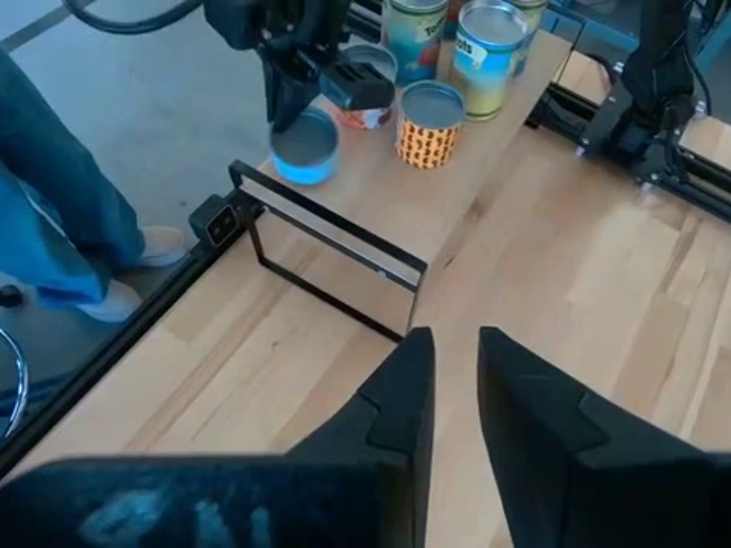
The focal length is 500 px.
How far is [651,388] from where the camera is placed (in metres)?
0.542

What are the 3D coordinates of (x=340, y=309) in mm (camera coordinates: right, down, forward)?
(-28, 42, 585)

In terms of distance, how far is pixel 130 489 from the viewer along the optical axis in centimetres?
3.5

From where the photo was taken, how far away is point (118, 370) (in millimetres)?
549

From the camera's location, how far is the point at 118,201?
1.313m

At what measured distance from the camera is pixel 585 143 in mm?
684

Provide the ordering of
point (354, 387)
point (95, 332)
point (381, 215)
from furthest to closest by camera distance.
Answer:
point (95, 332) → point (354, 387) → point (381, 215)

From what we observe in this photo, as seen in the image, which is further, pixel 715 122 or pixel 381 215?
pixel 715 122

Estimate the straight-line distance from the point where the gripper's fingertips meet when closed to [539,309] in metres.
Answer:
0.518

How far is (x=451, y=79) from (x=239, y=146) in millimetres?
1264

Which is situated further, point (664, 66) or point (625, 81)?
point (625, 81)

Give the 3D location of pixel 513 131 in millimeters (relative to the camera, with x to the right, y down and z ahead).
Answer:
(162, -155, 524)

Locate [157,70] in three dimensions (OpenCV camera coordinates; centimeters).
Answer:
(-73.5, -72.3, 180.1)

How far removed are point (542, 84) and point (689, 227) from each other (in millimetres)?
302

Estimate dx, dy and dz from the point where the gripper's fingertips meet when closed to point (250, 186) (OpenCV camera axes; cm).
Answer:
(-12.3, -9.7, 34.8)

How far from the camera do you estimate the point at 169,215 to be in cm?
153.6

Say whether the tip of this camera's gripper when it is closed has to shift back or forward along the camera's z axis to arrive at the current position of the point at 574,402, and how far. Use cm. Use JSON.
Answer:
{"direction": "back", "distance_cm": 3.9}

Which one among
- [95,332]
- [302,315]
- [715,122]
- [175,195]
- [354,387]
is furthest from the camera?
[175,195]

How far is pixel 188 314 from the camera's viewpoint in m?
0.581

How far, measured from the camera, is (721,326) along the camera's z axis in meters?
0.578

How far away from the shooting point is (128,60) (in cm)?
182.7

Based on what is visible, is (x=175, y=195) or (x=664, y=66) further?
(x=175, y=195)

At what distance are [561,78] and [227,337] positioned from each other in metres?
0.642

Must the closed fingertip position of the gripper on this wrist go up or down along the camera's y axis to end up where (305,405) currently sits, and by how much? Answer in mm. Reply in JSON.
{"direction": "down", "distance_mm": 122}

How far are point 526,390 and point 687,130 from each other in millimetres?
860

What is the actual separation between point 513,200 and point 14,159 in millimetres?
994

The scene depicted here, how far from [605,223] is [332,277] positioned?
0.377 metres
